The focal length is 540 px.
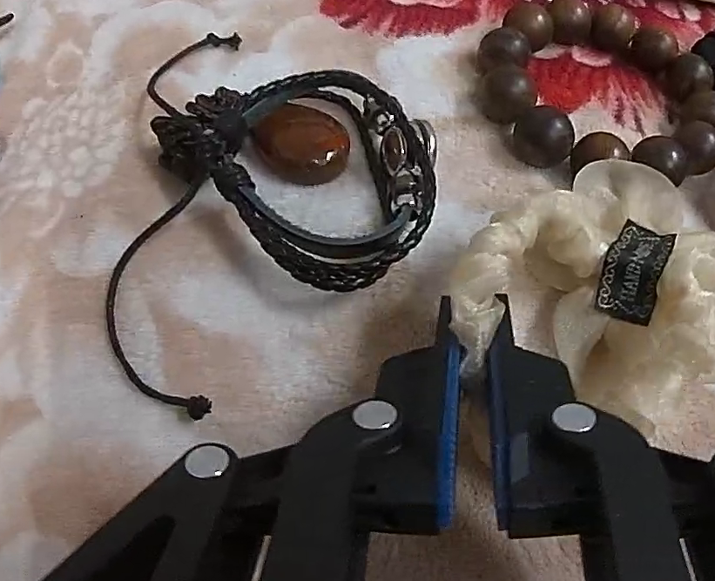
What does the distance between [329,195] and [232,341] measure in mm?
51

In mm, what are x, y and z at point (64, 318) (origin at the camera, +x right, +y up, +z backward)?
(-82, -12, -134)

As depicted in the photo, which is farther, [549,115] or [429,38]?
[429,38]

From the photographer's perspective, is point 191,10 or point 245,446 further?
point 191,10

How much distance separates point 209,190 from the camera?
153mm

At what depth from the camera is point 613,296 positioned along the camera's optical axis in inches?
4.58

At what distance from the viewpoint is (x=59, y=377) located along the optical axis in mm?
127

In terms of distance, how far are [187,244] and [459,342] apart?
0.080 metres

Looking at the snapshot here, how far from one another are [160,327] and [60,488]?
0.170 feet

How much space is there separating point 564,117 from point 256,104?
0.095m

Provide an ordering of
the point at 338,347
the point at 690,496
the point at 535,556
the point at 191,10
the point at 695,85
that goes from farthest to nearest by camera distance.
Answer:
the point at 191,10
the point at 695,85
the point at 338,347
the point at 535,556
the point at 690,496

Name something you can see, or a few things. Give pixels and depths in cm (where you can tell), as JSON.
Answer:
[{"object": "wooden bead bracelet", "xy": [604, 97]}, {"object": "cream scrunchie", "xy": [613, 288], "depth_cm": 11.7}, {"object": "floral bedspread", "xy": [38, 410], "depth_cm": 12.2}]

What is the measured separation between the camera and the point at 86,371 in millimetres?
128

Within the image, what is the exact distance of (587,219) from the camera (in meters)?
0.122

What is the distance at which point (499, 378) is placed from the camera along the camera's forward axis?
0.307ft

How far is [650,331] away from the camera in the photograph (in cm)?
11.2

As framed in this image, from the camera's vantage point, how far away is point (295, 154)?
0.501 feet

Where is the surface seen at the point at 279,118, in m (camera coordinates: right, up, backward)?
(-0.025, 0.050, -0.156)
